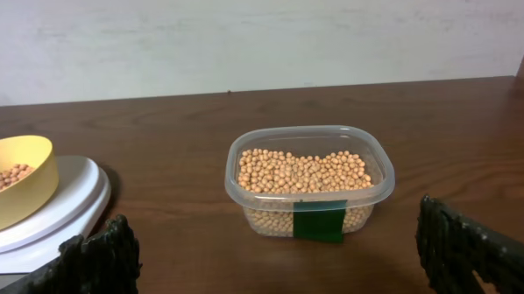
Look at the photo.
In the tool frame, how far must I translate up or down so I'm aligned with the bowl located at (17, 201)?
down: 93 mm
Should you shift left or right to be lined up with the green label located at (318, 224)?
right
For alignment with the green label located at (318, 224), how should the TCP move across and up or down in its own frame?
right: 48 mm; down: 114 mm
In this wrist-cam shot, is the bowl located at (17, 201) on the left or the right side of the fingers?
left
